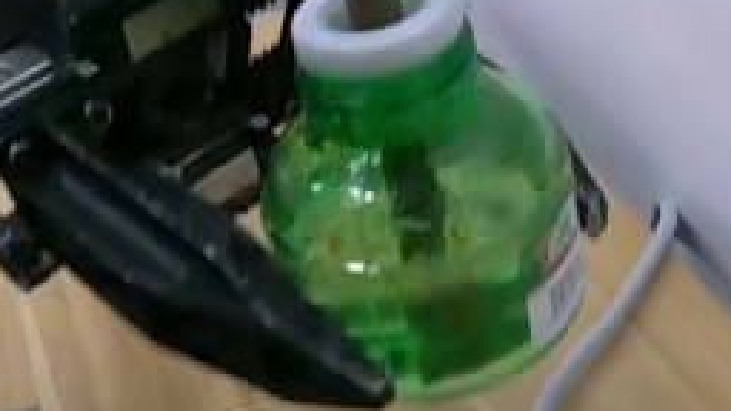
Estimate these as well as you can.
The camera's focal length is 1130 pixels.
can you tell me if the small white cap at (332,49) is down or up from the green bottle at (421,192) in the picture?
up
Is the green bottle at (421,192) narrow enough for the fingers, given they open to 6 cm? Return a boolean.
true
